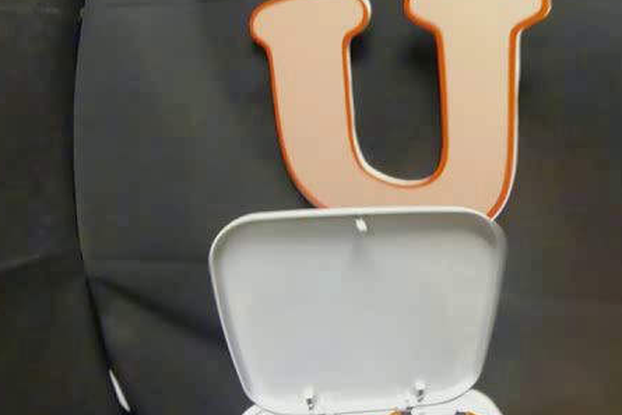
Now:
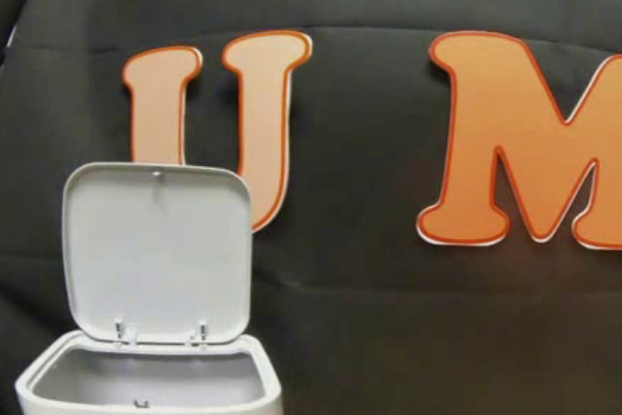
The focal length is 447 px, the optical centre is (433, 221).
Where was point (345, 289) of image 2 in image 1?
[577, 307]
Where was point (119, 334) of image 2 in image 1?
[311, 407]
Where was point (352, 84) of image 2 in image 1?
[601, 50]
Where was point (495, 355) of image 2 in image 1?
out of view
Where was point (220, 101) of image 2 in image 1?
[403, 63]
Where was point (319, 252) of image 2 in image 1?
[552, 265]
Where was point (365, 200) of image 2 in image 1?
[616, 205]
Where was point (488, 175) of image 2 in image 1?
out of view
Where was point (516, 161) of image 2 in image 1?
out of view
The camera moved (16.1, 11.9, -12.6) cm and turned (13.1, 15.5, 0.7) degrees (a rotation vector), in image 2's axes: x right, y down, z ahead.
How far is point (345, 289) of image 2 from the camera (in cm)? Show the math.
In image 1: (577, 307)
Lens distortion: too large to triangulate
Depth ≈ 61.6 cm
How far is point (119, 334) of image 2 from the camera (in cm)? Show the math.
In image 1: (311, 407)
Lens distortion: too large to triangulate
Depth ≈ 39.7 cm
